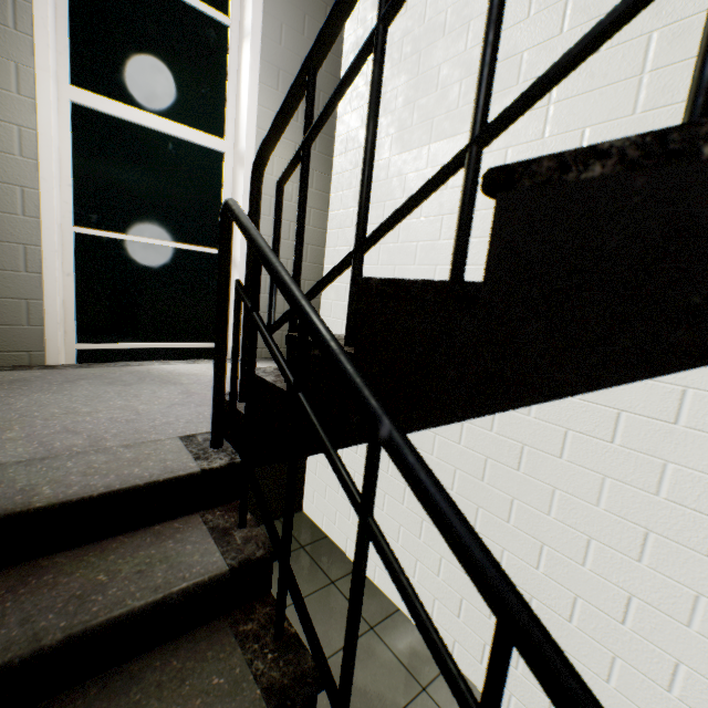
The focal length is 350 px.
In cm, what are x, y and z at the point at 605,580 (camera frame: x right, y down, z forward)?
(123, 111, 173)

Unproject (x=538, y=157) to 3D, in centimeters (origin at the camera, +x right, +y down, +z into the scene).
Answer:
(26, -28, 50)

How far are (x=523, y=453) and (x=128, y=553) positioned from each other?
191 centimetres

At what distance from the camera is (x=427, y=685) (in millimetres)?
2275

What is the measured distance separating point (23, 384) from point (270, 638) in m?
1.90

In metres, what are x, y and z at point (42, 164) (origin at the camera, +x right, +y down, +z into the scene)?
(-1.87, -1.14, 2.13)

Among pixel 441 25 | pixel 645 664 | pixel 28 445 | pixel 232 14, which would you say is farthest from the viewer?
pixel 232 14

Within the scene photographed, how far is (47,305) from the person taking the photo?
7.43 ft

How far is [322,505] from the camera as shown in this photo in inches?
144

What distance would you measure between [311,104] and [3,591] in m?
1.55

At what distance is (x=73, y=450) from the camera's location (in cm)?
128

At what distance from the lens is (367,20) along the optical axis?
116 inches

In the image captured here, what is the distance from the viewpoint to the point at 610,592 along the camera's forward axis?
5.64ft

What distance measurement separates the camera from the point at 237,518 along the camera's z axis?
128 centimetres

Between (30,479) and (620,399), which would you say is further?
(620,399)

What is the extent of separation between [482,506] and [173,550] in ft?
5.96

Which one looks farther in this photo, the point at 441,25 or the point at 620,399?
the point at 441,25

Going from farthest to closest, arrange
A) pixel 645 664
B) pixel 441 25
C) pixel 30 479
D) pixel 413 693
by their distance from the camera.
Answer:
pixel 441 25 → pixel 413 693 → pixel 645 664 → pixel 30 479

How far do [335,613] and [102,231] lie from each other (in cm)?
331

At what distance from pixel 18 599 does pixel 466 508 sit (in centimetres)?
218

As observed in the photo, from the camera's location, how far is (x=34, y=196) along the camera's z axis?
215 centimetres

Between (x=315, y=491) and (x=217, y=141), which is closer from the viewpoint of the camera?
(x=217, y=141)

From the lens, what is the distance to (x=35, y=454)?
48.6 inches
